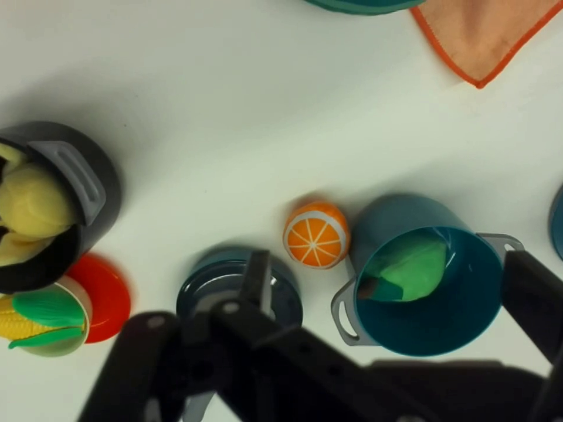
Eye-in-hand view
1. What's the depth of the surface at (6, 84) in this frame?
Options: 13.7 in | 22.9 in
13.7 in
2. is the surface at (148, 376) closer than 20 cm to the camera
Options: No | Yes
Yes
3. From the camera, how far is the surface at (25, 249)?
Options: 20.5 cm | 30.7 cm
30.7 cm
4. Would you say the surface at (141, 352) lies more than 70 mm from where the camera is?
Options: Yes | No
Yes
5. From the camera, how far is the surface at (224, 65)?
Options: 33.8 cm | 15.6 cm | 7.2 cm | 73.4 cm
33.8 cm
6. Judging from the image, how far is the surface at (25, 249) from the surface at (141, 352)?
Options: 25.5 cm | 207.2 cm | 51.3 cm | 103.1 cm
25.5 cm
